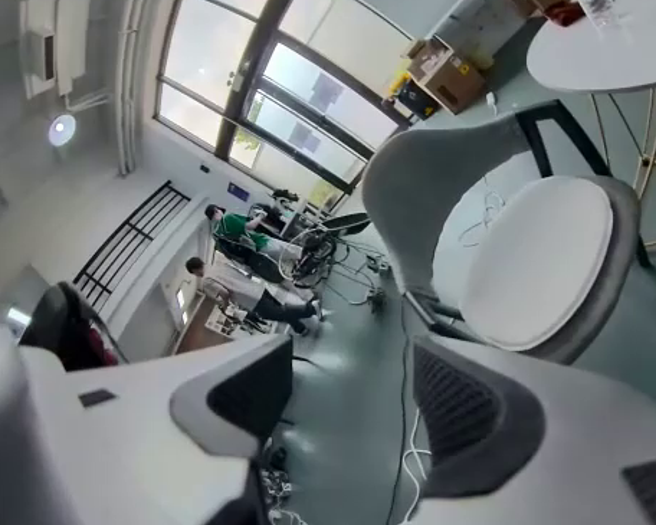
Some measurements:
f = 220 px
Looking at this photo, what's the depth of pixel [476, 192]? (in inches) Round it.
43 inches

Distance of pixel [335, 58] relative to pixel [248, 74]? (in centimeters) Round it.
138 centimeters

